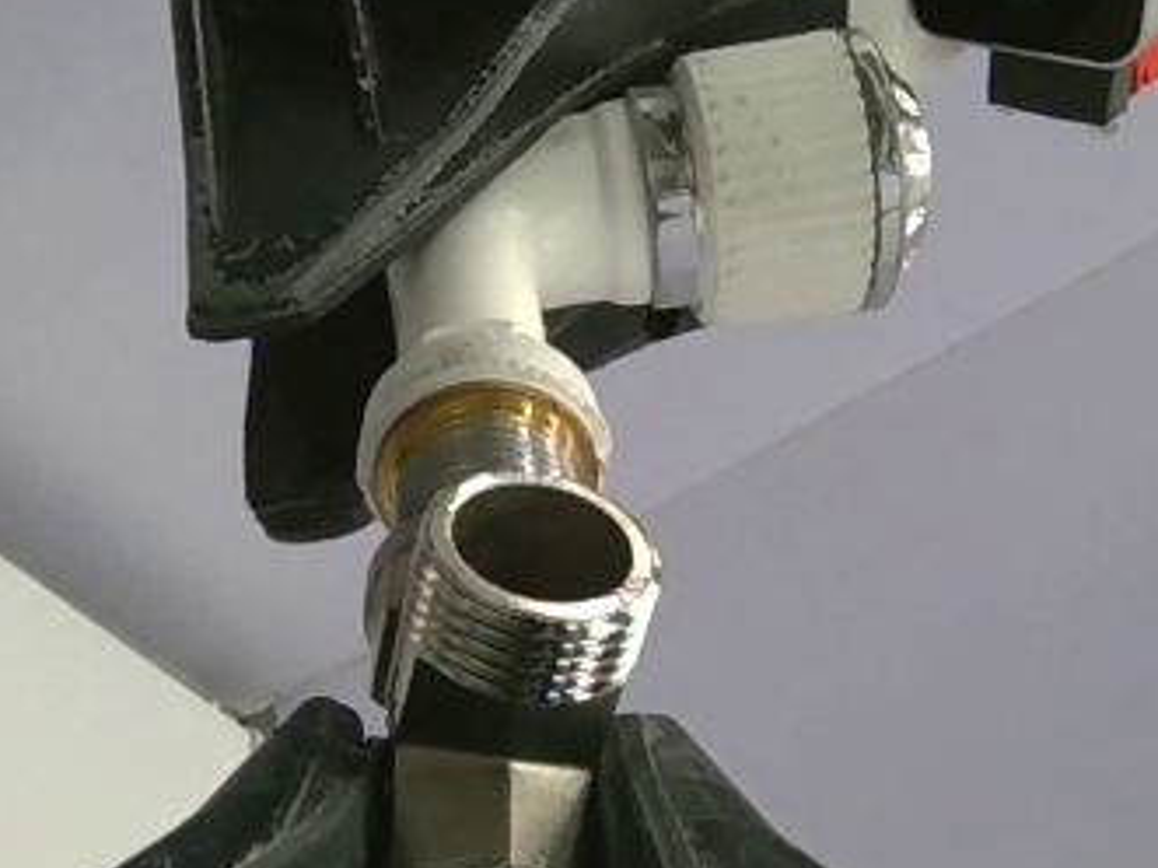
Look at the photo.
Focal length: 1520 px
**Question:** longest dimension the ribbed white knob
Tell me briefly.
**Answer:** Maybe 3.5 centimeters.

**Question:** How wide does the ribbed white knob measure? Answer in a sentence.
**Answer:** I'd say 2.3 centimeters.

